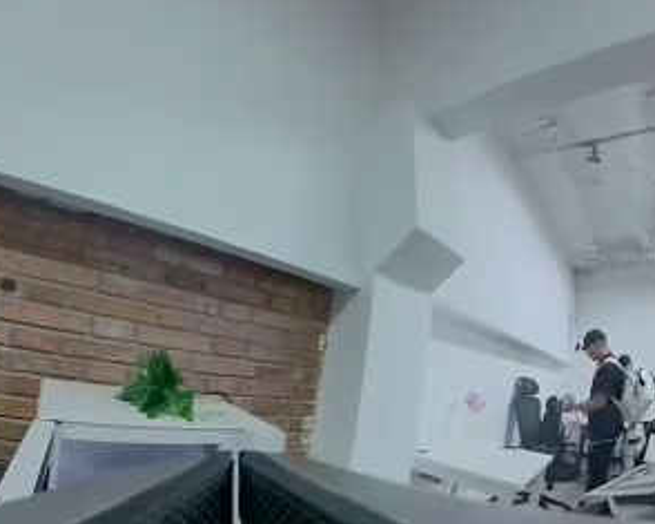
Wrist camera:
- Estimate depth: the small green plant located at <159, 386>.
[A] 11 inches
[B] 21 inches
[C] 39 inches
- B
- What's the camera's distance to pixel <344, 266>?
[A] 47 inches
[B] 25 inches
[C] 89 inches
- A
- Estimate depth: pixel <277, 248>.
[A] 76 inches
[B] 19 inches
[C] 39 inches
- C
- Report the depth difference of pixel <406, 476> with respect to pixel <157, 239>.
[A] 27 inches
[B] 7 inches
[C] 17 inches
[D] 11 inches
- C
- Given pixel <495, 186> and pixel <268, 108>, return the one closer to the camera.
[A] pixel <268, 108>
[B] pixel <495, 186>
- A
